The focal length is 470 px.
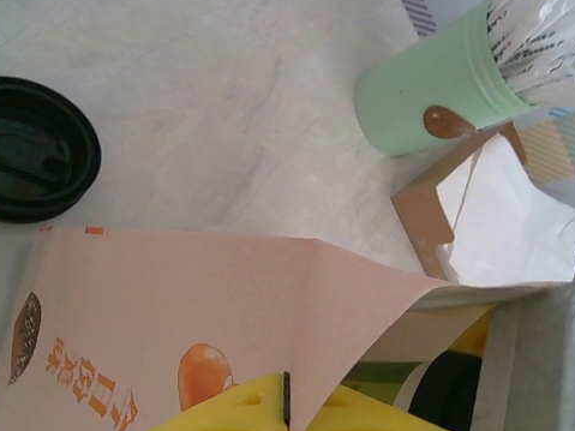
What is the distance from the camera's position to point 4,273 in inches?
11.44

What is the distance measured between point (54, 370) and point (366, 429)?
0.173m

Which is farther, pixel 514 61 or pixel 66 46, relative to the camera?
pixel 514 61

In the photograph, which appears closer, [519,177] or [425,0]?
[519,177]

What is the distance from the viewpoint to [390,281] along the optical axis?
0.265ft

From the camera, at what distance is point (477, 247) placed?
1.725ft

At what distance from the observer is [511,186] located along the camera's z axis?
0.591m

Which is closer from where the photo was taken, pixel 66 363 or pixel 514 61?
pixel 66 363

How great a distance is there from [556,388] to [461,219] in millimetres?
459

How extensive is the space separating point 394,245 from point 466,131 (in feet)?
0.450

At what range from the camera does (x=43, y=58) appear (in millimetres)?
328

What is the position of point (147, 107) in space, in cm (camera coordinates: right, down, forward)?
(-10.9, -8.4, 36.8)

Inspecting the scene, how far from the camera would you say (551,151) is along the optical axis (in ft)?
2.131

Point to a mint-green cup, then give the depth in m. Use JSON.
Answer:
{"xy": [426, 96], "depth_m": 0.443}

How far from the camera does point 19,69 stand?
31.8 centimetres

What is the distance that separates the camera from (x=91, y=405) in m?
0.162

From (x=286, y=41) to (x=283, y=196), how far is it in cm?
15.9

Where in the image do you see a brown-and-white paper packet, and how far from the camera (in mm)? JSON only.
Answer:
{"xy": [486, 223], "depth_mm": 546}

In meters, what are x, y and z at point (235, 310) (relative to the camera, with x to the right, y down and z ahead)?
(-0.012, 0.023, 0.114)
